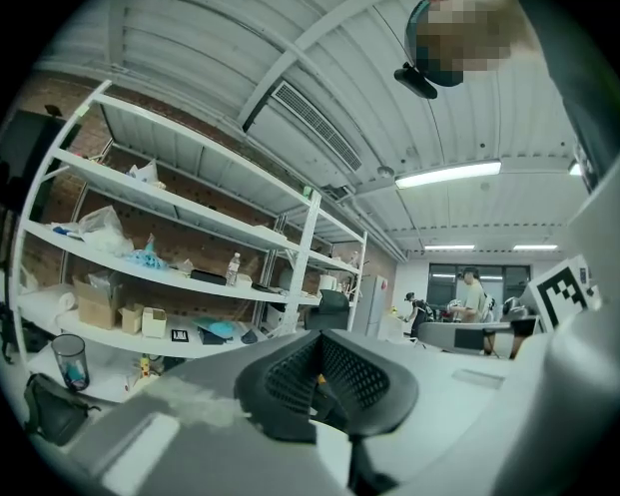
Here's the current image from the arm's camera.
1. distance the point at column 264, row 233 and the point at column 255, row 160
Give it in cm.
115 centimeters
2. When you look at this picture and think about how far things are from the camera, which would you say is nearer, the point at column 310, row 206 or the point at column 255, row 160?
the point at column 310, row 206
3. How far do you reckon the point at column 371, row 149 is from the point at column 310, row 206 (cm)?
116 centimeters
4. Please tell me the depth of the point at column 371, row 149 as seen from the camera. Give it in cm.
157 centimeters
5. Tell me the distance from the viewpoint to the point at column 249, row 308. Give it in cm.
149 centimeters
6. please estimate depth for the point at column 335, row 204
Give it in cm.
235 centimeters
7. Could you estimate how far the point at column 453, row 248 is from the camera (cm)?
252 centimeters
8. Quick one: depth of the point at column 264, row 233 (cm)?
99 centimeters
